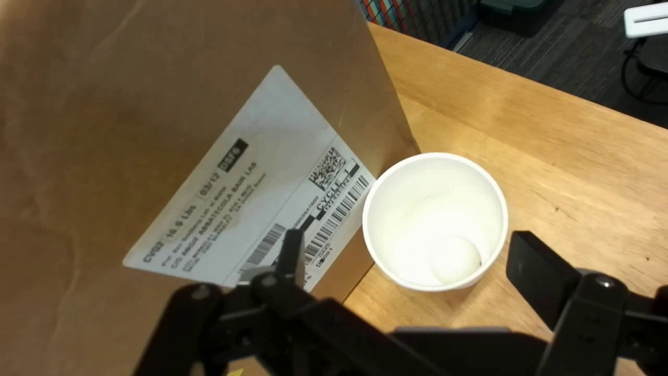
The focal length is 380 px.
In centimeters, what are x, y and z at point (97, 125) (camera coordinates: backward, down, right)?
(-11.8, -2.0, -7.3)

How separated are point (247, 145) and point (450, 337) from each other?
0.363ft

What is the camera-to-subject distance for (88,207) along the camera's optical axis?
5.07 inches

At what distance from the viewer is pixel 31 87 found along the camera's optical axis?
0.335 feet

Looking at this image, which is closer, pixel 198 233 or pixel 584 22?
pixel 198 233

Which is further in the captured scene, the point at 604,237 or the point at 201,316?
the point at 604,237

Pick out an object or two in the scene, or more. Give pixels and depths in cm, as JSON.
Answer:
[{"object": "white bowl", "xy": [456, 260], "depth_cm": 23.2}]

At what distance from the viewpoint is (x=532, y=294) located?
0.142 meters

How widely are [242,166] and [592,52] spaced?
56.05 inches

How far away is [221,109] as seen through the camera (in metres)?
0.146

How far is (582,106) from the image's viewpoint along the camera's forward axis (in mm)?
329

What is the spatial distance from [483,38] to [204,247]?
4.874 feet

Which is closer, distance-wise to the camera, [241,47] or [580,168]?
[241,47]

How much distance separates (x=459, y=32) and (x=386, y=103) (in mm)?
1313

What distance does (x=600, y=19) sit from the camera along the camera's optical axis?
1245 millimetres

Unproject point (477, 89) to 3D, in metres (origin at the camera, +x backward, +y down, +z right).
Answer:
(-0.376, -0.099, 0.139)

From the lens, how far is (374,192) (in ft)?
0.846

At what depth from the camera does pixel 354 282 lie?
0.344 metres
